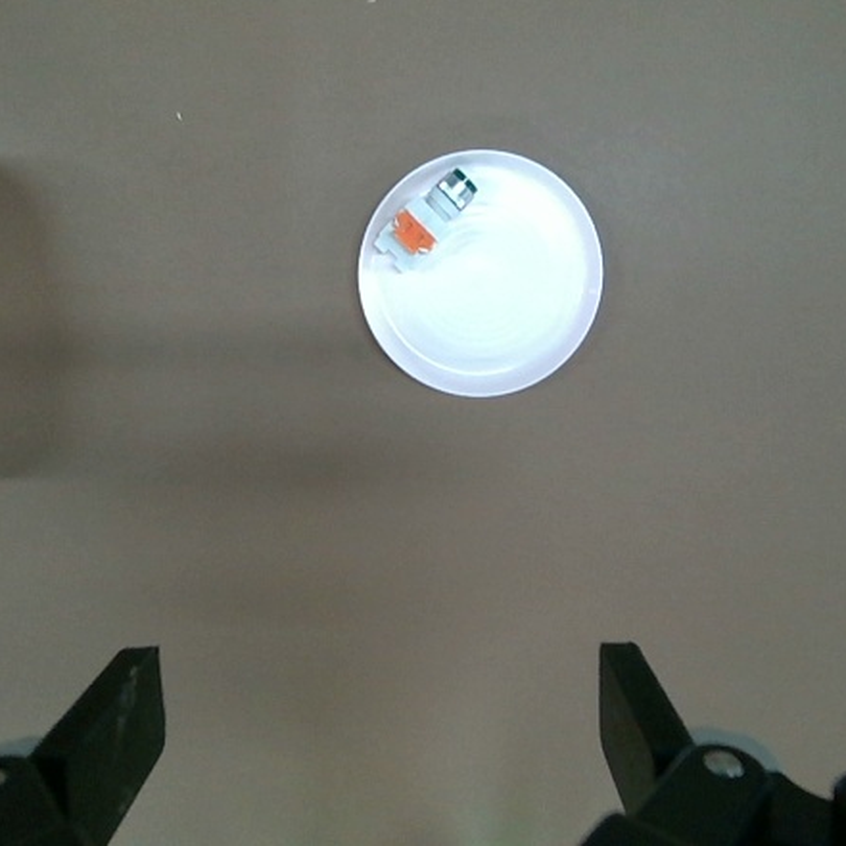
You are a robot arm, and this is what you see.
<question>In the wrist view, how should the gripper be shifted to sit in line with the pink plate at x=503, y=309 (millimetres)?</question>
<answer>72 millimeters right, 72 millimeters up</answer>
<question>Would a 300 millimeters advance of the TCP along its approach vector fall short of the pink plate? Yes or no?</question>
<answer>Yes</answer>
